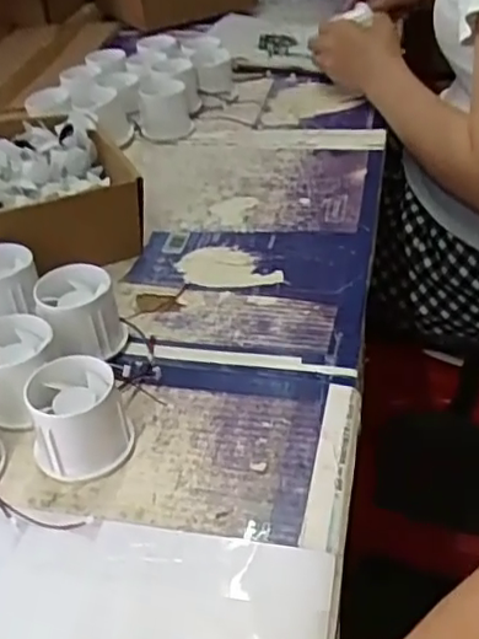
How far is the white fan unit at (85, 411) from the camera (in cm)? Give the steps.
Endpoints: (78, 355), (78, 481)
Physical size ≈ 7.4 cm
Apparent size = 481 - 355 = 126 px
Focal length ≈ 710 px
Distance from the camera = focal length · physical size / apparent size = 710 · 7.4 / 126 = 41.7 cm
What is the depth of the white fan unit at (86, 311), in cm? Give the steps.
Endpoints: (81, 262), (81, 355)
Physical size ≈ 6.2 cm
Apparent size = 355 - 262 = 93 px
Distance from the camera = focal length · physical size / apparent size = 710 · 6.2 / 93 = 47.3 cm
